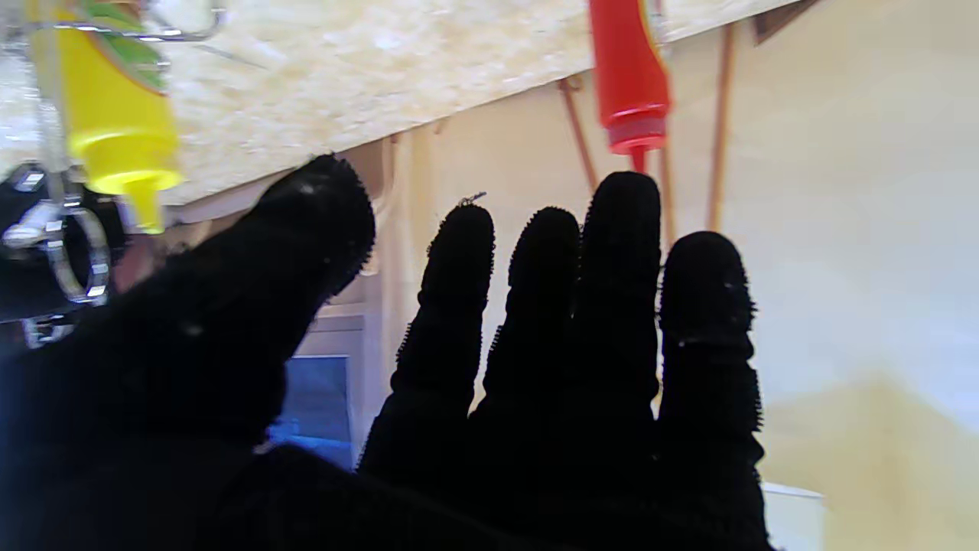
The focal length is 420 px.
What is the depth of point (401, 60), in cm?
39.0
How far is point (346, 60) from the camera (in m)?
0.38
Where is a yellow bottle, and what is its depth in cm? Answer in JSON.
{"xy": [115, 115], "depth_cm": 19.0}
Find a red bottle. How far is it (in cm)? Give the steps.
Location: (628, 76)
Opposite edges: (596, 88), (668, 81)
Span in pixels = √((668 - 596)² + (88 - 81)²) = 72 px
Real span ≈ 4.4 cm
Distance = focal length × real span / span in pixels = 420 × 4.4 / 72 = 25.7 cm
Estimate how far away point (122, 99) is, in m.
0.19
